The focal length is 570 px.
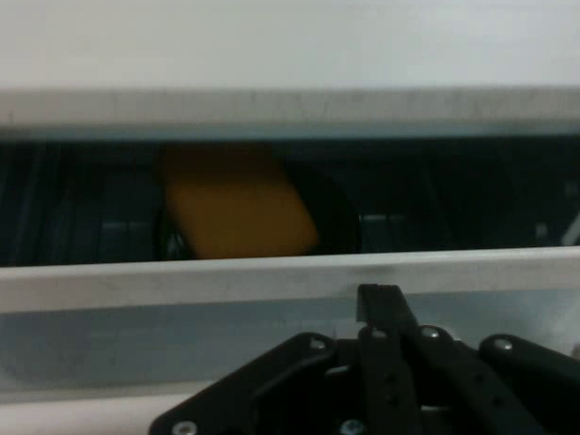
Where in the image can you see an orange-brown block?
(235,210)

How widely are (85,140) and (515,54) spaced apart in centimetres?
18.1

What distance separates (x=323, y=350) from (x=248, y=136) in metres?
0.12

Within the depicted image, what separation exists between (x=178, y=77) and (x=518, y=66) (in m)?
0.14

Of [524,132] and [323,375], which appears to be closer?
[323,375]

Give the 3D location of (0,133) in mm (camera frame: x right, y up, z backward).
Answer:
(-111, 32, -220)

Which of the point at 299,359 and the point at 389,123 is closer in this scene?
the point at 299,359

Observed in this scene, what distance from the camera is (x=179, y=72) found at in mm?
221

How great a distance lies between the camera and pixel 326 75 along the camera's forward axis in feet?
0.74

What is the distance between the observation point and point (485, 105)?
23.6 cm

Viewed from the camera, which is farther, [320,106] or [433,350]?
[320,106]

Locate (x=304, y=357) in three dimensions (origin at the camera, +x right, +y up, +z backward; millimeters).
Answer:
(3, -31, -128)

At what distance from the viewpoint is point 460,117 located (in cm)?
23.9

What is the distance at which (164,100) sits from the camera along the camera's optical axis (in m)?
0.22

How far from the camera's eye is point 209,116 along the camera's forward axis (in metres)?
0.23

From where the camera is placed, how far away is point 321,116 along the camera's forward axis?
0.759 feet

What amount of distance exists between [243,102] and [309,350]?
0.12 metres

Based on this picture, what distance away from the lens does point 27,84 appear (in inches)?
8.29
